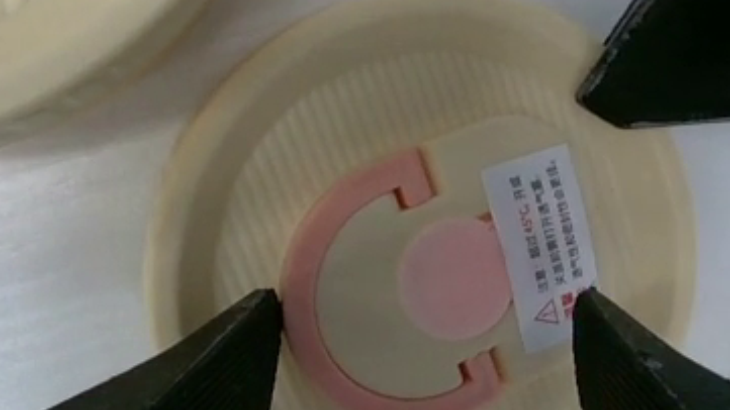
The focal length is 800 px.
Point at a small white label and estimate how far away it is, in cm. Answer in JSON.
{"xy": [532, 190], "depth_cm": 16.1}
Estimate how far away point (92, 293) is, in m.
0.152
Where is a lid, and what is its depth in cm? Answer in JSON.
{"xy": [397, 166], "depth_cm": 15.3}
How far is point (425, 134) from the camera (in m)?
0.156
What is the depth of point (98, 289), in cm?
15.3
